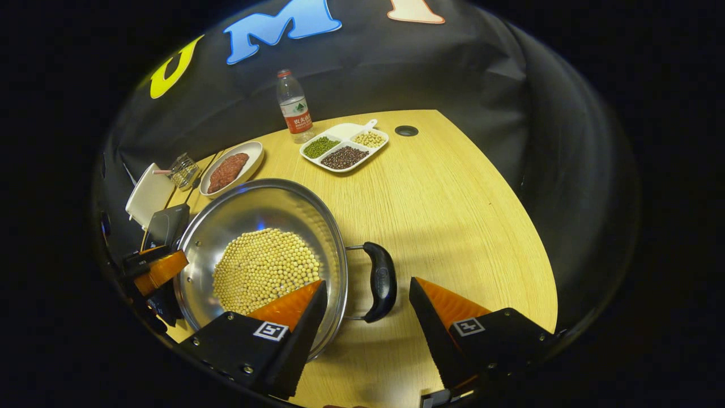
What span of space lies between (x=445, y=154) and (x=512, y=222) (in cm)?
18.8

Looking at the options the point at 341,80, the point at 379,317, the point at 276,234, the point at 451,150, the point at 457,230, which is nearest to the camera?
the point at 379,317

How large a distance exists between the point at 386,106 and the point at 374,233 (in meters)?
0.443

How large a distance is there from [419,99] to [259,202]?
1.689ft

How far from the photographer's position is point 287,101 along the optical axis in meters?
0.306

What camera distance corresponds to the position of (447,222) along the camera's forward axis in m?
0.219

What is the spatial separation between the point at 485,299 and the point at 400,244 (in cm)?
13.2

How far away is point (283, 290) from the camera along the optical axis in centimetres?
18.8

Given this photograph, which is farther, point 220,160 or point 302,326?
point 220,160

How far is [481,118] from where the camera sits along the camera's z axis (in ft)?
1.391

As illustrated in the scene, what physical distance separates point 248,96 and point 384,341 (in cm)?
69.0

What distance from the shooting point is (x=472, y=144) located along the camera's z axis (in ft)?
1.055

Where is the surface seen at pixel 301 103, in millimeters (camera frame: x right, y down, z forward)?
(-138, -262, 323)

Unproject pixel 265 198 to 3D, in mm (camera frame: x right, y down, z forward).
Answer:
(-139, -16, 231)

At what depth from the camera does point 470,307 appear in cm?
8.3

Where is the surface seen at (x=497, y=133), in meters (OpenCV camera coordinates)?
(0.445, -0.283, 0.434)

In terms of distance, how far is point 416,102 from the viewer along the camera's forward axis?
440mm

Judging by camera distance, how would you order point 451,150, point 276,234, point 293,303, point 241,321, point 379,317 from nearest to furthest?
point 241,321
point 293,303
point 379,317
point 276,234
point 451,150

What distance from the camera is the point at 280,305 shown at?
95 millimetres

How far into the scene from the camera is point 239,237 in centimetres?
23.9

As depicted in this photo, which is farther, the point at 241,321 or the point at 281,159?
the point at 281,159

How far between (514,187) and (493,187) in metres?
0.477

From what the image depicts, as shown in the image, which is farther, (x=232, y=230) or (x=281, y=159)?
(x=281, y=159)
